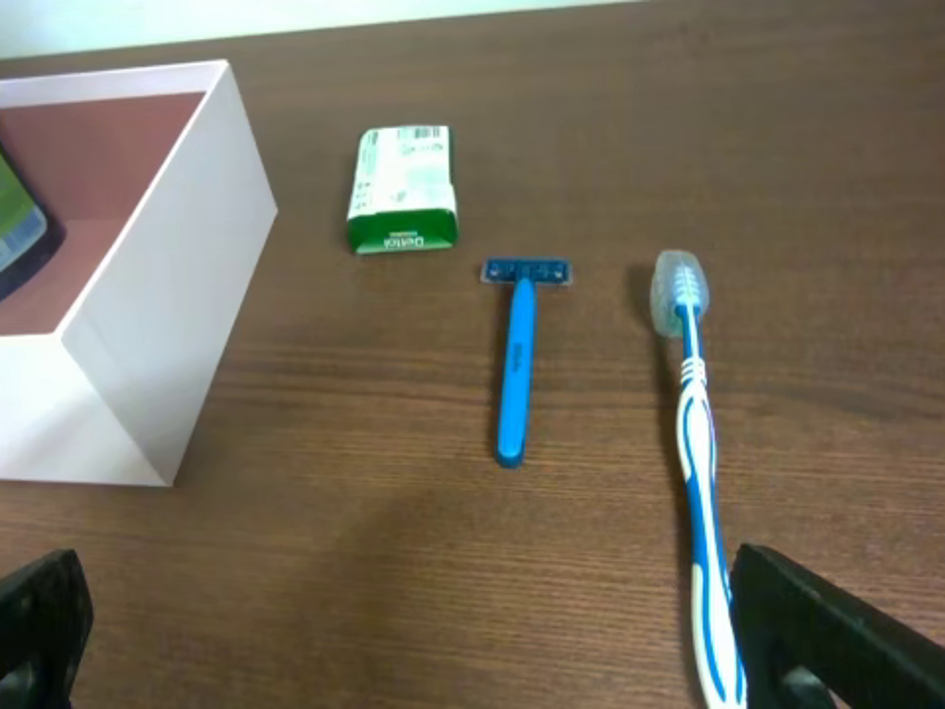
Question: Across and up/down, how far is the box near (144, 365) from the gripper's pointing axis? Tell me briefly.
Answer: Move 3.7 inches left and 1.3 inches down.

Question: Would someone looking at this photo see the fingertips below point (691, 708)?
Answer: No.

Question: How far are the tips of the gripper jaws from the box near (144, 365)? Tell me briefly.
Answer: Estimated at 6.9 inches.

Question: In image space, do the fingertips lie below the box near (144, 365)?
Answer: Yes.

